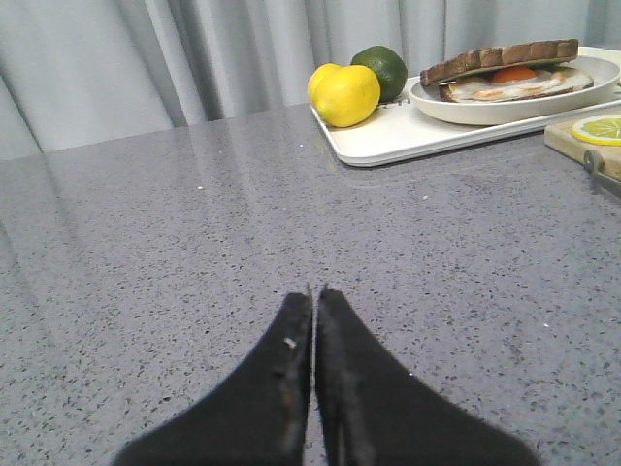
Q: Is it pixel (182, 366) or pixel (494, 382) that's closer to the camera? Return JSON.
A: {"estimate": "pixel (494, 382)"}
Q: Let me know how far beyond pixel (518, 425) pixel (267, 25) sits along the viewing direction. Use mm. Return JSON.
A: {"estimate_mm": 516}
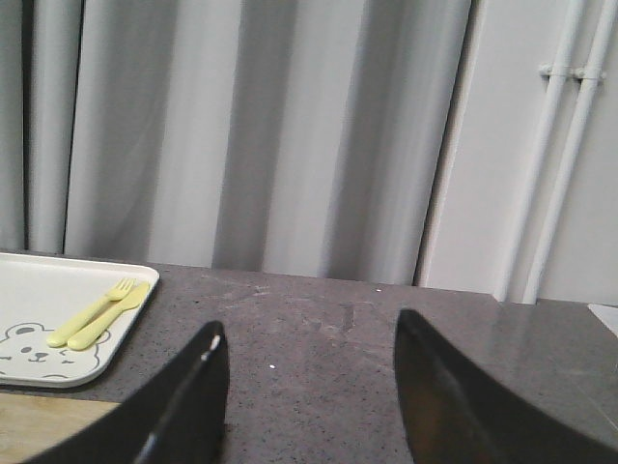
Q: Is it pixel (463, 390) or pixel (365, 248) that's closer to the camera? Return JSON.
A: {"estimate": "pixel (463, 390)"}
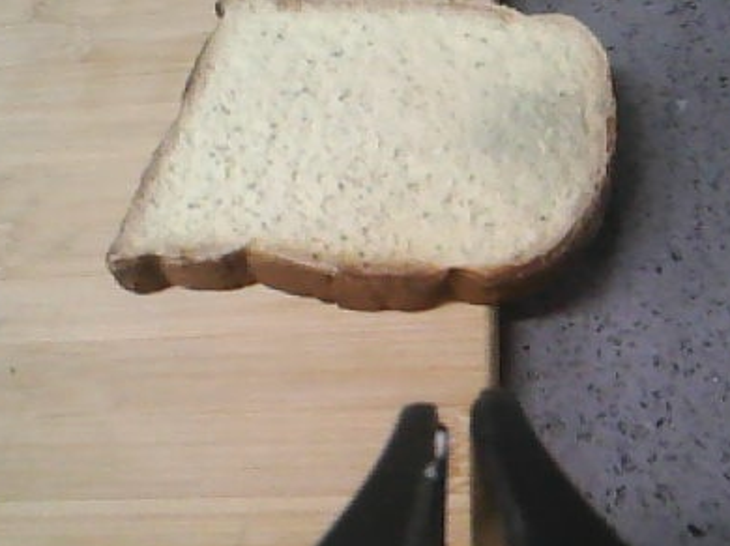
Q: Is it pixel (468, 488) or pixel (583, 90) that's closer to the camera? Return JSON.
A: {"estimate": "pixel (468, 488)"}
